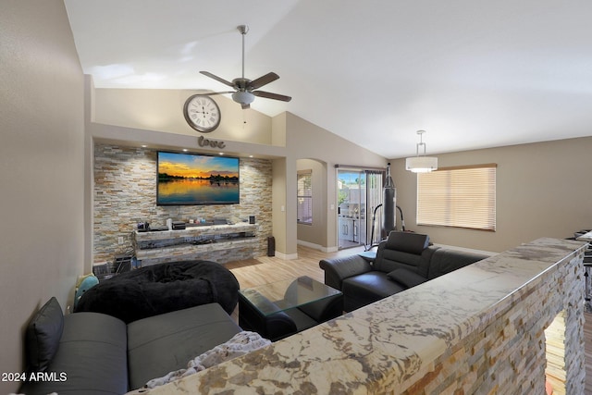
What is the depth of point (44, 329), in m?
1.295
